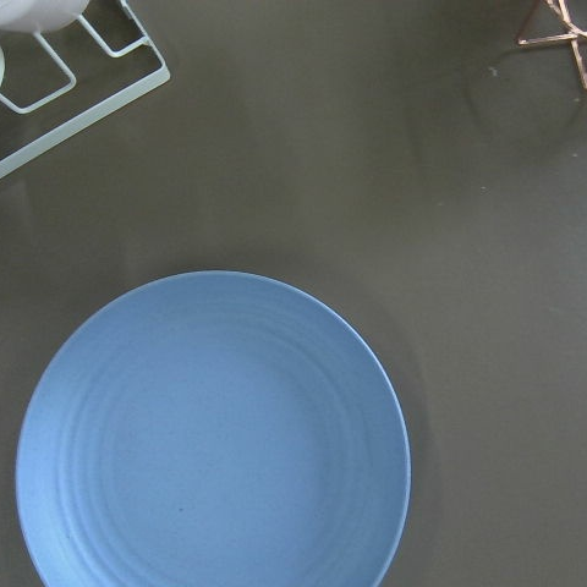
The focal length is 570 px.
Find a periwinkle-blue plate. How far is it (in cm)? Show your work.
Location: (214, 439)
Endpoints: (22, 429), (405, 429)
Size in the image = 405 − 22 = 383 px
Physical size ≈ 22.1 cm
Depth = focal length × physical size / size in the image = 570 × 22.1 / 383 = 32.9 cm
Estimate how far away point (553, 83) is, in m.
0.401
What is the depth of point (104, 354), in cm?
35.0
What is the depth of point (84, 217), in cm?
38.0
